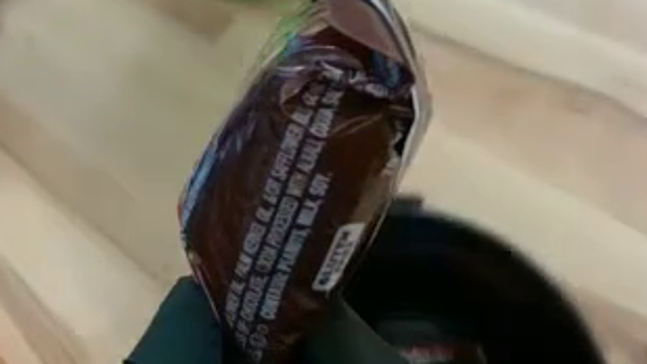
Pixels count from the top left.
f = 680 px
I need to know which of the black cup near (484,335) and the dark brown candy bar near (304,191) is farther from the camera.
I think the black cup.
